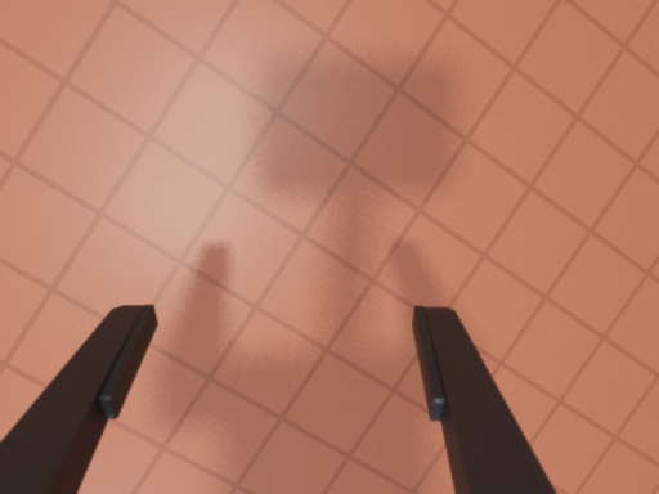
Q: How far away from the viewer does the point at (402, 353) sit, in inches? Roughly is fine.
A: 8 inches.
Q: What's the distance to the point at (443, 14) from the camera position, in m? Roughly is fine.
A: 0.18 meters.
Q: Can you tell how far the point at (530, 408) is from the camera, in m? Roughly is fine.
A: 0.20 meters.
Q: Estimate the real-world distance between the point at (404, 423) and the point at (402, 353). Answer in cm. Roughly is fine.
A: 3 centimeters.
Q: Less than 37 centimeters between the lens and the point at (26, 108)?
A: Yes.
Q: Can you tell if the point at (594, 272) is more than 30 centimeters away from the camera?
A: No.
